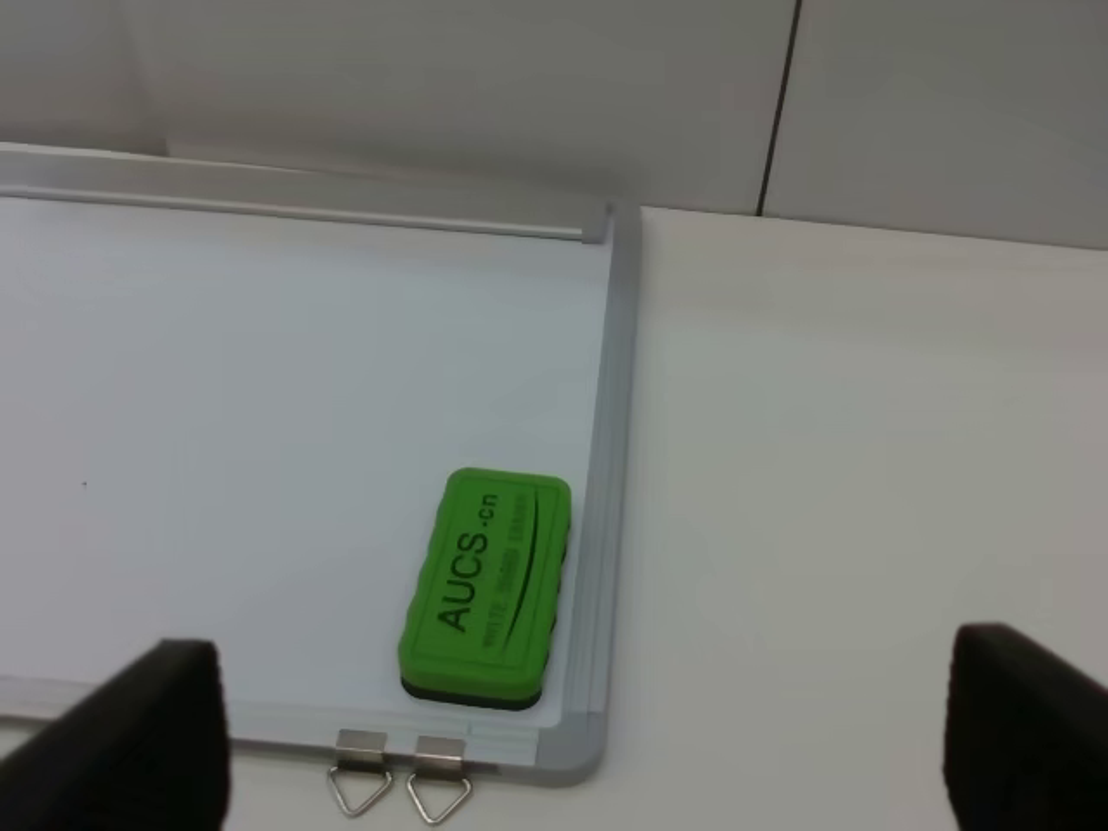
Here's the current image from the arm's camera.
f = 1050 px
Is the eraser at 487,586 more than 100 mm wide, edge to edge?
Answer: No
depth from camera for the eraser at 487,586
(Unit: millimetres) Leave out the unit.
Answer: 448
